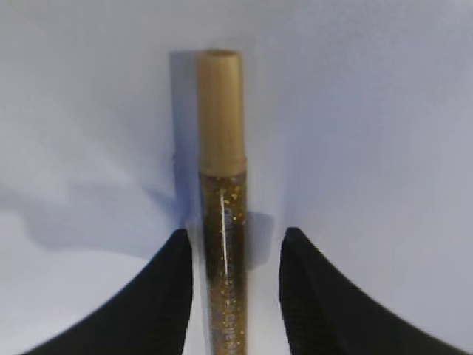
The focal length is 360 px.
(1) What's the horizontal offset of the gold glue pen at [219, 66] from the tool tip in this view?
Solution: left by 0.4 centimeters
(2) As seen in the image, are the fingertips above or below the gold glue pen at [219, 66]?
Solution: below
